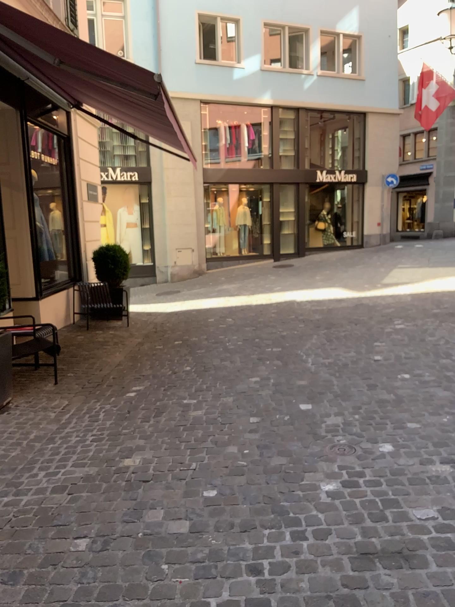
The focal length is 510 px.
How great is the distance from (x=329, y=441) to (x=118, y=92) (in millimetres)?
3394

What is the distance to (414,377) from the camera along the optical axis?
416 centimetres

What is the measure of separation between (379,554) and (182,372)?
10.3ft

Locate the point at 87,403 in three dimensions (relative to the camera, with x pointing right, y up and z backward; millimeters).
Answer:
(-1178, -848, -4242)

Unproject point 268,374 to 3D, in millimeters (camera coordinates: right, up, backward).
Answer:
(358, -662, -4605)

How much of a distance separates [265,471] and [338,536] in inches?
26.0

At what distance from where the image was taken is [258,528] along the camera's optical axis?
7.37ft

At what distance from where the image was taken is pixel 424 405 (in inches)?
139

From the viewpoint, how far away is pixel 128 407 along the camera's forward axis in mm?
4043

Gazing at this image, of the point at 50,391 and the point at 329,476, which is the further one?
the point at 50,391

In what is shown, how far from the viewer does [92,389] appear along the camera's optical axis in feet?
15.2

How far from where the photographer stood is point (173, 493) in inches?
102

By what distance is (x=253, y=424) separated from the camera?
11.3 feet

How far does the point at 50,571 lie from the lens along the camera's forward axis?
2068 mm

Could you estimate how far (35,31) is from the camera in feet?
12.6

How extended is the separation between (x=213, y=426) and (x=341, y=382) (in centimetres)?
129

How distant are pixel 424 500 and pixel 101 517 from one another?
5.01 ft

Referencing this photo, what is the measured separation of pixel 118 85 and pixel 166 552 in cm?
373

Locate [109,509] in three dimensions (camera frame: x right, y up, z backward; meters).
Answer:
(-0.59, -1.02, -2.50)
